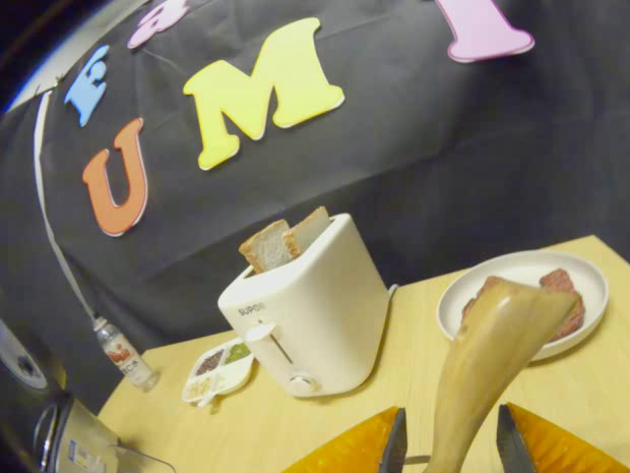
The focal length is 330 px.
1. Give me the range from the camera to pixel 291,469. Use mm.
Looks like 85 mm.
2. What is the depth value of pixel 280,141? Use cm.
Its depth is about 64.5 cm.
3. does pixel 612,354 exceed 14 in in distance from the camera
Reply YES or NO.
NO.
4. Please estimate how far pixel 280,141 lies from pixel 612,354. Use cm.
Around 66.3 cm, point to point.
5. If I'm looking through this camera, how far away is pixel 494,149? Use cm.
The camera is 51.1 cm from pixel 494,149.
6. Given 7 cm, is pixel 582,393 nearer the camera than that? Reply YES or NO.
NO.
